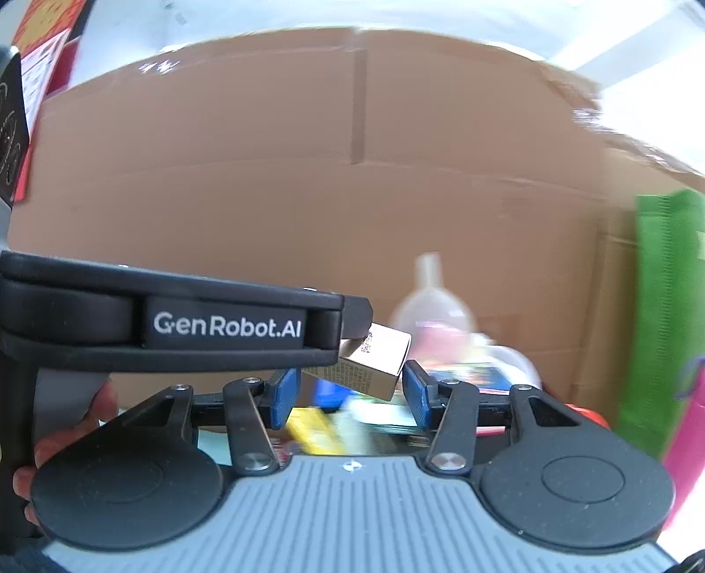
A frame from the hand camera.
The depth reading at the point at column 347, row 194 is 34 cm.
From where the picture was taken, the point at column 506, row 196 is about 34 cm away.
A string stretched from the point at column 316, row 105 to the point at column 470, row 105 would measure 18 cm.
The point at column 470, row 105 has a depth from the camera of 31 cm.
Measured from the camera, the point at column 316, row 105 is 31 cm away.
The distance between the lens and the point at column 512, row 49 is 29 cm.
